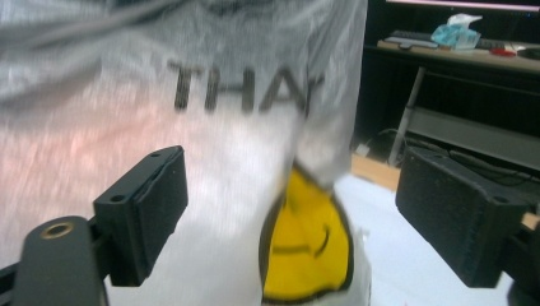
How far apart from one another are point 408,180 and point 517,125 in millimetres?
1604

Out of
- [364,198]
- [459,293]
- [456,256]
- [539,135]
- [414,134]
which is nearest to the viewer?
[456,256]

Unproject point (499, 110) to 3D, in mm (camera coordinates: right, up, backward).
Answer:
(1072, 198, -1278)

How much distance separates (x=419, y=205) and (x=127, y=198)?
8.5 centimetres

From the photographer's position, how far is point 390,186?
0.412 m

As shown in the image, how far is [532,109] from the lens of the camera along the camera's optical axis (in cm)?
121.0

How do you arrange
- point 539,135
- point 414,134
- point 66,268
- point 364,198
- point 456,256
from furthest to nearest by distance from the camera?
point 414,134, point 539,135, point 364,198, point 456,256, point 66,268

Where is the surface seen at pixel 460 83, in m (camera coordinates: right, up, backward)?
(0.917, 0.333, -1.320)

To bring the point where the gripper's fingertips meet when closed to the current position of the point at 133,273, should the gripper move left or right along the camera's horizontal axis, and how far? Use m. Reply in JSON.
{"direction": "left", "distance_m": 0.041}

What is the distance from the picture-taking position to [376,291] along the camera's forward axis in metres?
0.253

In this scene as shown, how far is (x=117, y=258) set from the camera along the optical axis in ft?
0.208

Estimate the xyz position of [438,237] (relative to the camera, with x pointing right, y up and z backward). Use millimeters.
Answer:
(50, -25, -82)

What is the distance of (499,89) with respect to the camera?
4.087 feet

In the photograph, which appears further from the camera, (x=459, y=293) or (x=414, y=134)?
(x=414, y=134)

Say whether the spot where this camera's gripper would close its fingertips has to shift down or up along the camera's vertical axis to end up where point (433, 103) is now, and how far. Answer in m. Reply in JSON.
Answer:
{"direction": "up", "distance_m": 0.260}

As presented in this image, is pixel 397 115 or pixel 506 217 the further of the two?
pixel 397 115

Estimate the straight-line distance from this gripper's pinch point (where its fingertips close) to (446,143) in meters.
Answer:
1.711

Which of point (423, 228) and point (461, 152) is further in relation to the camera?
point (461, 152)

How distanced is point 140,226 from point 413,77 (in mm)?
1631

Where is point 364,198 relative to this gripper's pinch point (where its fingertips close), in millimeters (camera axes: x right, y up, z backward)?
(120, -55, -261)

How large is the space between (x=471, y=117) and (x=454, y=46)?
1.642 feet

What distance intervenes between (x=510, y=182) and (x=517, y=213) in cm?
195.7

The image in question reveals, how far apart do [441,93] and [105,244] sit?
5.367 feet

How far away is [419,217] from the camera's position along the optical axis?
89 mm

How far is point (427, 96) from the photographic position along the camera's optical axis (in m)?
1.431

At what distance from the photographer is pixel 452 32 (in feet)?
3.431

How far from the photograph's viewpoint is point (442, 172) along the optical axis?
8.0 centimetres
